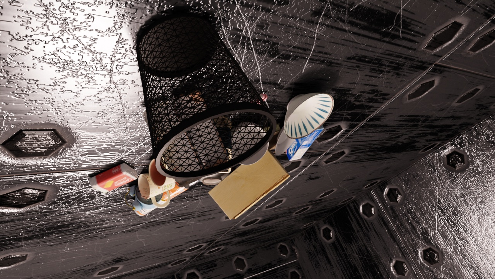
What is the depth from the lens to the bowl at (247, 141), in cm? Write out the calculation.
Opposite edges: (248, 121), (248, 165)
Physical size parallel to the image plane ≈ 13.4 cm
Size in the image = 165 - 121 = 44 px
Focal length ≈ 350 px
Distance from the camera = focal length × physical size / size in the image = 350 × 13.4 / 44 = 106.6 cm
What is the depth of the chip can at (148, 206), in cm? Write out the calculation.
Opposite edges: (129, 191), (187, 189)
Physical size parallel to the image plane ≈ 20.7 cm
Size in the image = √((187 - 129)² + (191 - 189)²) = 58 px
Distance from the camera = focal length × physical size / size in the image = 350 × 20.7 / 58 = 124.9 cm
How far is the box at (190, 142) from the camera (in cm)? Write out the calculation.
Opposite edges: (193, 92), (193, 179)
Physical size parallel to the image plane ≈ 21.4 cm
Size in the image = 179 - 92 = 87 px
Distance from the camera = focal length × physical size / size in the image = 350 × 21.4 / 87 = 86.1 cm
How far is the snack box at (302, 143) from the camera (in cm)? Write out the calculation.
Opposite edges: (321, 126), (294, 160)
Physical size parallel to the image plane ≈ 16.3 cm
Size in the image = √((321 - 294)² + (160 - 126)²) = 43 px
Distance from the camera = focal length × physical size / size in the image = 350 × 16.3 / 43 = 132.7 cm
